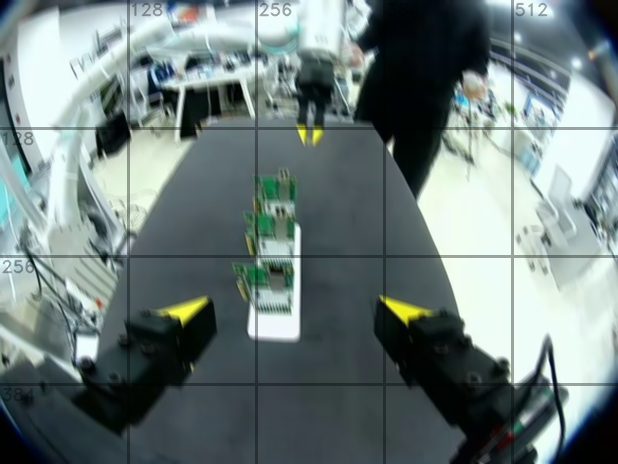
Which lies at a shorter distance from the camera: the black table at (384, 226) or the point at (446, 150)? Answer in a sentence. Of the black table at (384, 226) and the point at (446, 150), the camera is closer to the black table at (384, 226).
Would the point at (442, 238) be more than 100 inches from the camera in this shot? No.
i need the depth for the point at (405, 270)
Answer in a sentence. The point at (405, 270) appears at a camera distance of 15.5 inches.
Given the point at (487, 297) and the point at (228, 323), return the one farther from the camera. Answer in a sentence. From the camera's viewpoint, the farther of the point at (487, 297) and the point at (228, 323) is the point at (487, 297).
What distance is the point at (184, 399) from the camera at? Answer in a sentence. Relative to the camera, the point at (184, 399) sits at a depth of 8.8 inches.
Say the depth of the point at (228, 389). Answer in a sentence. Measured from the camera, the point at (228, 389) is 9.8 inches away.
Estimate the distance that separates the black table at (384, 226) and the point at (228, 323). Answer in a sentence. Between the black table at (384, 226) and the point at (228, 323), the distance is 14.3 inches.
